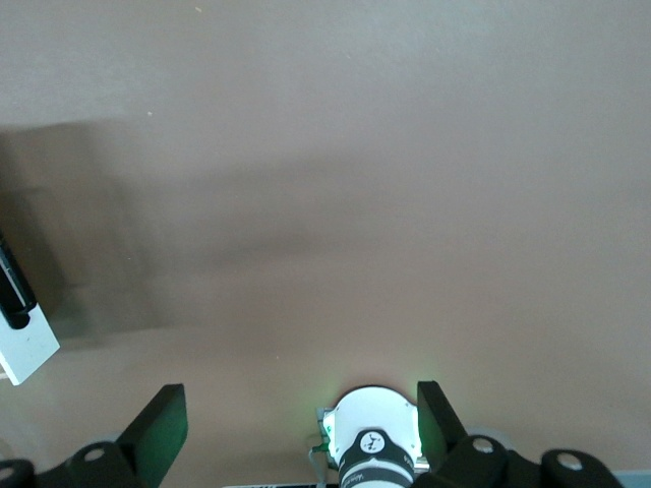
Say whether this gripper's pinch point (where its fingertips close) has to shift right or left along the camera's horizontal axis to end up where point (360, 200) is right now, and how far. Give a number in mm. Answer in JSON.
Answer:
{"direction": "right", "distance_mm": 58}

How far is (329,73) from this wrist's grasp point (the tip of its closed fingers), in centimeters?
45.2

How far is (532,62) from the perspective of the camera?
1.618 ft

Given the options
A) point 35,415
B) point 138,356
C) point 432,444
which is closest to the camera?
point 432,444

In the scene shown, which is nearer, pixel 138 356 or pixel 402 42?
pixel 402 42

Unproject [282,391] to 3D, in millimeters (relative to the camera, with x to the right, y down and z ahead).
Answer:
(-85, 271, 726)

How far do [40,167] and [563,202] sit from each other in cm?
77.4

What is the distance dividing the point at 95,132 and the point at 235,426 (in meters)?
0.579

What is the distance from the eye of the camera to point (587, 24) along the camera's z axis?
1.554 feet

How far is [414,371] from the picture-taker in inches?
27.02

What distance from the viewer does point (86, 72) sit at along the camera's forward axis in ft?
1.754

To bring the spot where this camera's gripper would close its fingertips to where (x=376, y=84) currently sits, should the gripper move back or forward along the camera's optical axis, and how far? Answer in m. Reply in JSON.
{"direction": "forward", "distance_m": 0.352}

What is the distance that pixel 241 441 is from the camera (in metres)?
0.783

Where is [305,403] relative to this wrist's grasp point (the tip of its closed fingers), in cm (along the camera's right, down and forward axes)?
(-3.1, 23.4, 56.8)

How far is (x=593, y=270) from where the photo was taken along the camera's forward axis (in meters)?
0.592

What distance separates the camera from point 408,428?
2.171 feet

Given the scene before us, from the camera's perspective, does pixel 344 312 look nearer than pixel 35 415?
Yes

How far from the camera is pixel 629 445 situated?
2.344ft

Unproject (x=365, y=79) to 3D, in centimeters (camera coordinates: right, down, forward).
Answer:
(4.9, -21.8, 51.4)

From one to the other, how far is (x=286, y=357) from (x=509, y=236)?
41.8cm

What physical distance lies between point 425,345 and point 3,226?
2.366 ft

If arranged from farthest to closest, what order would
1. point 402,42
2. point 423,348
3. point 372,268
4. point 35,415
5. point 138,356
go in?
point 35,415
point 138,356
point 423,348
point 372,268
point 402,42

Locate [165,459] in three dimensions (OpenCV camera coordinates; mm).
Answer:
(-54, 71, 130)

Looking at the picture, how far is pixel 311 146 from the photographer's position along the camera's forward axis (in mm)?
553

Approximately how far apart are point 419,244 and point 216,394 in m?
0.473

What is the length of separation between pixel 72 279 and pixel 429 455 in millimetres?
710

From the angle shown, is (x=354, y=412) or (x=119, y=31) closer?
(x=119, y=31)
